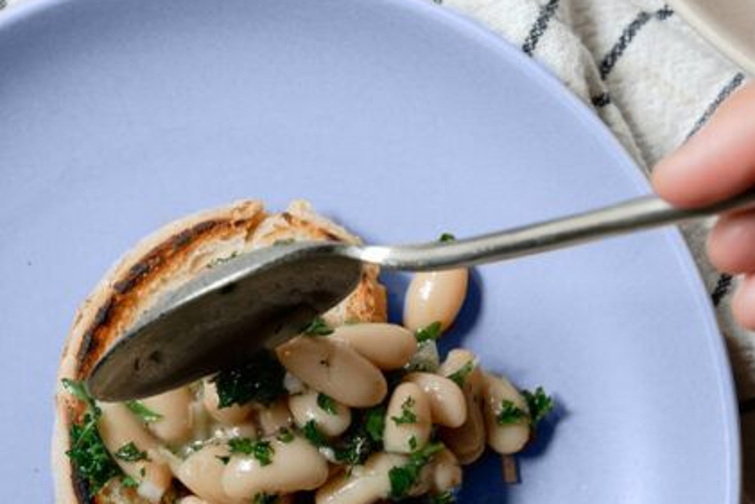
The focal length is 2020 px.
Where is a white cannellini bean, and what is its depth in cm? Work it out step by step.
Location: (334, 370)
Endpoints: (280, 345), (386, 391)
Apparent size = √((386 - 280)² + (391 - 345)²) = 116 px
True size ≈ 2.6 cm
Distance = focal length · true size / apparent size = 2020 · 2.6 / 116 = 45.3 cm
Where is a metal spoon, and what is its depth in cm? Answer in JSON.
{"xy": [338, 269], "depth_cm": 44.9}
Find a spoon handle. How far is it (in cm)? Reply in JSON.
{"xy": [641, 210], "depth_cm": 39.8}
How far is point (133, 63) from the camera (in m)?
0.499
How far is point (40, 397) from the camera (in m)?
0.502
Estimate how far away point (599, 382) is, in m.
0.497
